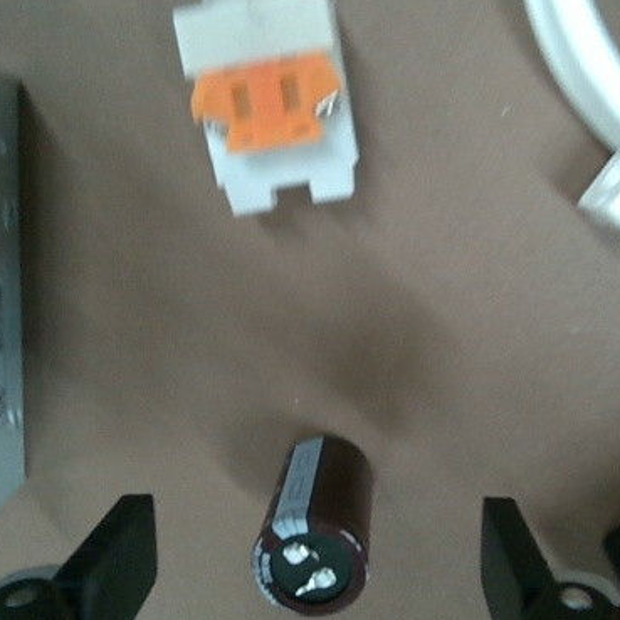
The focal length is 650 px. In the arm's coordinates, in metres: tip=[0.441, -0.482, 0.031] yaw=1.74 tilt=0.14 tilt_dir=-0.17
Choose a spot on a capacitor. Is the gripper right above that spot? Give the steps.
Capacitor: pixel (313, 523)
Where the gripper would land: (317, 544)
Gap right in the image ≈ -0.001 m
Gap up in the image ≈ 0.008 m
Image right, in the arm's axes = (cos(yaw), sin(yaw)) = (cos(1.74), sin(1.74)) = (-0.168, 0.986)
Image up, in the arm's axes = (-sin(yaw), cos(yaw)) = (-0.986, -0.168)
Move = gap right · image right + gap up · image up = -0.001 · (-0.168, 0.986) + 0.008 · (-0.986, -0.168) = (-0.008, -0.002) m
Target = tip + move = (0.441, -0.482) + (-0.008, -0.002) = (0.433, -0.484) m
Distance to move = √((-0.008)² + (-0.002)²) = 0.008 m
Lined up (within 0.02 m)? 0.008 < 0.02, so yes
